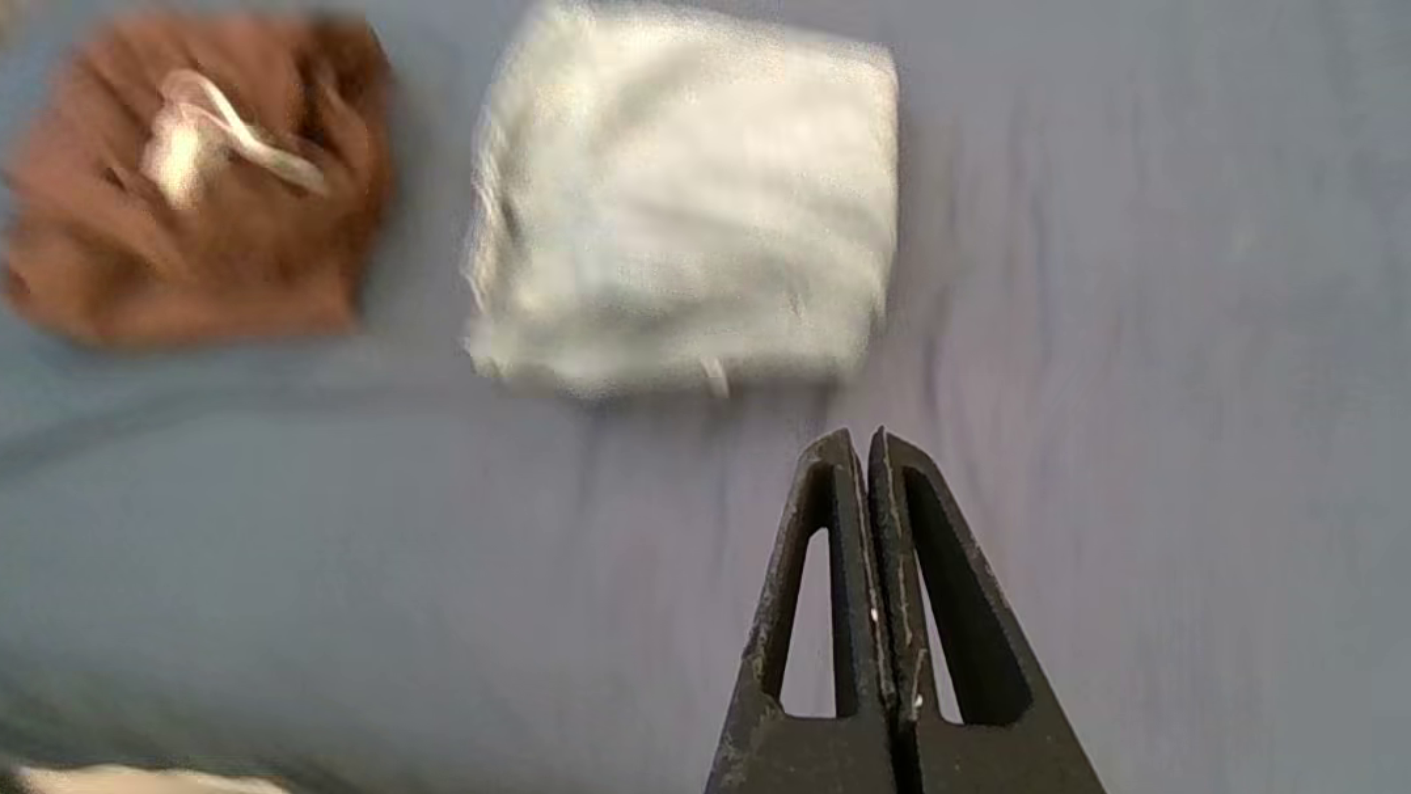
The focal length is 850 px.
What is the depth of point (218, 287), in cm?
51.5
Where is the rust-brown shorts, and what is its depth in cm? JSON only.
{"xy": [194, 184], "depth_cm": 51.0}
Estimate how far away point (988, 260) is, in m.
0.55
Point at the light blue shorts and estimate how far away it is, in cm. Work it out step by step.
Pixel: (688, 197)
Edges: (474, 188), (897, 226)
Size in pixels = sqrt((897 - 474)^2 + (226 - 188)^2) = 425 px
True size: about 25.6 cm
Depth = focal length * true size / size in pixels = 850 * 25.6 / 425 = 51.2 cm
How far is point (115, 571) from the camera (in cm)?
48.3
